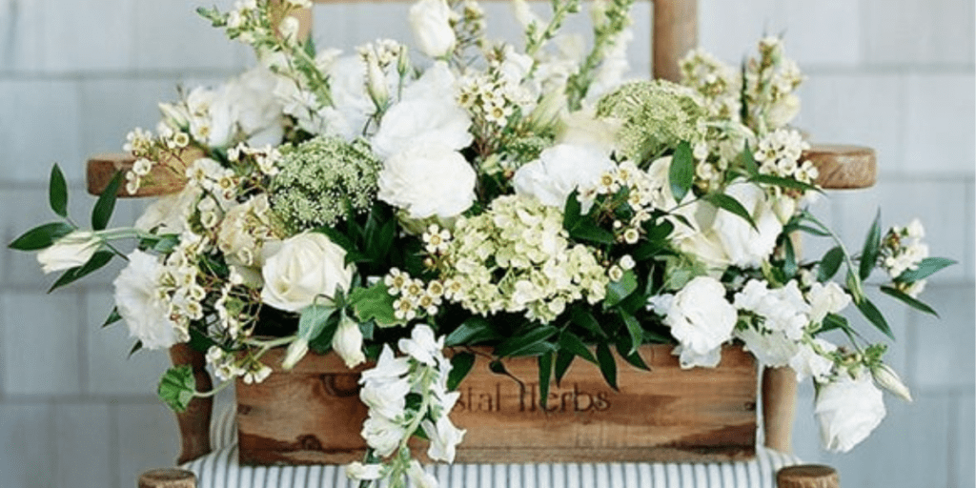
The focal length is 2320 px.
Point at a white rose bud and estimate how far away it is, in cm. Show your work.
Pixel: (305, 273)
Edges: (260, 292), (344, 254)
Apparent size = √((344 - 260)² + (292 - 254)²) = 92 px
Real size ≈ 6.7 cm
Depth = focal length × real size / apparent size = 2320 × 6.7 / 92 = 169.0 cm
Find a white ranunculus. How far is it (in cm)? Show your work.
Pixel: (421, 126)
Edges: (373, 135), (470, 118)
Apparent size = √((470 - 373)² + (135 - 118)²) = 98 px
Real size ≈ 7.6 cm
Depth = focal length × real size / apparent size = 2320 × 7.6 / 98 = 179.9 cm
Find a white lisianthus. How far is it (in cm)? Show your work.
Pixel: (144, 302)
Edges: (132, 252), (157, 349)
Apparent size = √((157 - 132)² + (349 - 252)²) = 100 px
Real size ≈ 7.7 cm
Depth = focal length × real size / apparent size = 2320 × 7.7 / 100 = 178.6 cm
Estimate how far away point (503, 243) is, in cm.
169.8
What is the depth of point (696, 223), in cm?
178.1
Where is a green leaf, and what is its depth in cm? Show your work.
Pixel: (870, 247)
Edges: (863, 278), (880, 210)
Apparent size = √((880 - 863)² + (278 - 210)²) = 70 px
Real size ≈ 5.6 cm
Depth = focal length × real size / apparent size = 2320 × 5.6 / 70 = 185.6 cm
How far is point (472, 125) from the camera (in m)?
1.799
